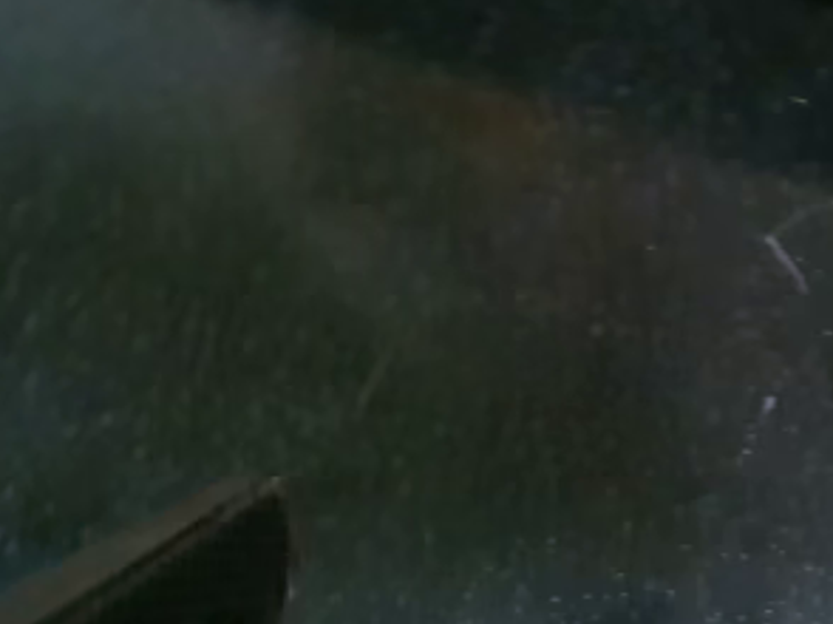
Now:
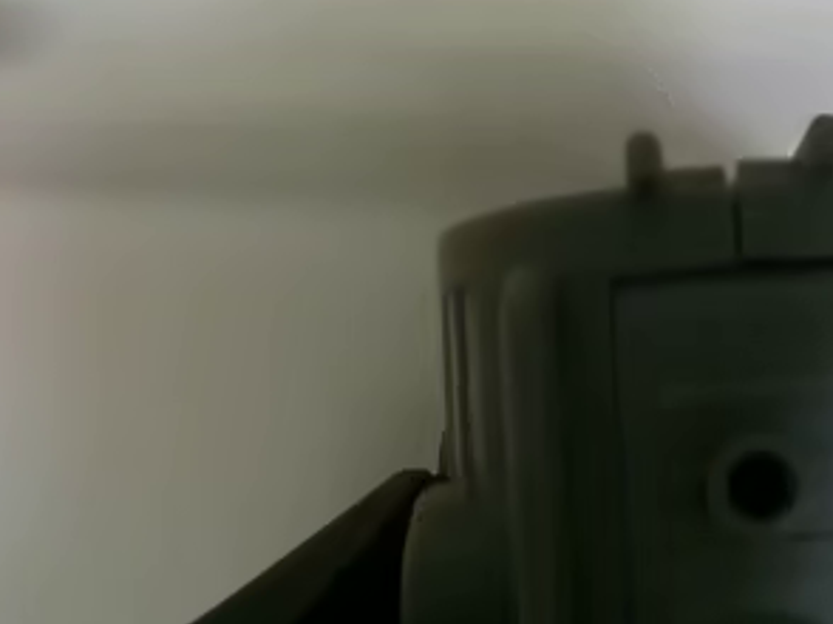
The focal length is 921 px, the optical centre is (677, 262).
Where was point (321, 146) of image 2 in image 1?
out of view
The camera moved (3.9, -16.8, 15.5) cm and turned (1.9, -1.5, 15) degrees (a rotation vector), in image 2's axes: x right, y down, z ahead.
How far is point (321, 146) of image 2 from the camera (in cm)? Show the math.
In image 1: out of view, so can't triangulate
Depth ≈ 16.1 cm
